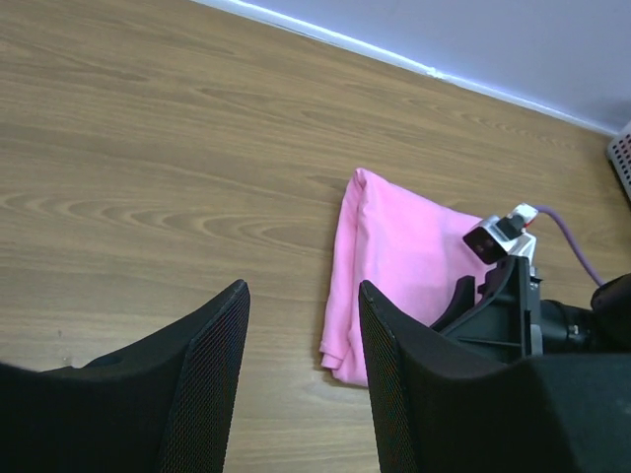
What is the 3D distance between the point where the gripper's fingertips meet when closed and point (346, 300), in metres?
0.218

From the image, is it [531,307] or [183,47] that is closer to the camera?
[531,307]

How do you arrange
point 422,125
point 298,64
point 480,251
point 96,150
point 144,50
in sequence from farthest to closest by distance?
point 422,125 > point 298,64 > point 144,50 > point 480,251 > point 96,150

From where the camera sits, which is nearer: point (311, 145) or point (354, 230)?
point (354, 230)

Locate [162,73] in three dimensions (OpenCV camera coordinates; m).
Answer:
(-0.172, -0.185, 0.421)

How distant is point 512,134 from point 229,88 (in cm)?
44.0

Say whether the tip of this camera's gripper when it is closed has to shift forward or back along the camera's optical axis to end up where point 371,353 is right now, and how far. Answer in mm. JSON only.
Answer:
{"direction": "back", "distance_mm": 36}

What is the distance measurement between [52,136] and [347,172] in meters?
0.297

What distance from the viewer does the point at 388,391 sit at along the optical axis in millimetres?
87

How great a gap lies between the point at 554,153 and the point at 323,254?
47.2 cm

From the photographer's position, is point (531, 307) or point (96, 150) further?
point (96, 150)

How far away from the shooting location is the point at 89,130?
365mm

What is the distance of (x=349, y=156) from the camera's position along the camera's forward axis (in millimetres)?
466

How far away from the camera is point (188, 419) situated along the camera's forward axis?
0.264ft

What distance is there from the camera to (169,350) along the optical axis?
0.081 m

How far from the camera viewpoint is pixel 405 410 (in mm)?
70

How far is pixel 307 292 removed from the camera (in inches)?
14.70

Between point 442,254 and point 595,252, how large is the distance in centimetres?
28.8

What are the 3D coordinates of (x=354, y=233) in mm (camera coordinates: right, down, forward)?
(38, -8, 401)

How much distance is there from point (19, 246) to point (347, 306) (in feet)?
0.909

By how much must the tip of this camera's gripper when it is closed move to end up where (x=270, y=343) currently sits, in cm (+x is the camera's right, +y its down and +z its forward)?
(-3.6, 7.2, 19.2)

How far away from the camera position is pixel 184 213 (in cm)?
36.4

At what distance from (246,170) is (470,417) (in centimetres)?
38.4

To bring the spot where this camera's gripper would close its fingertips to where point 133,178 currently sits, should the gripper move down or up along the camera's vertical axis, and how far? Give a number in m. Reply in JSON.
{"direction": "up", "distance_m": 0.077}

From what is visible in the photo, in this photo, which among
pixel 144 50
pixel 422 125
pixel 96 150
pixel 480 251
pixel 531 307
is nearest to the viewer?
pixel 531 307

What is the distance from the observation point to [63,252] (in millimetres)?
313

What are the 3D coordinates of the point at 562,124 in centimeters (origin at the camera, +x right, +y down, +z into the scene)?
(43.0, -20.5, 67.2)
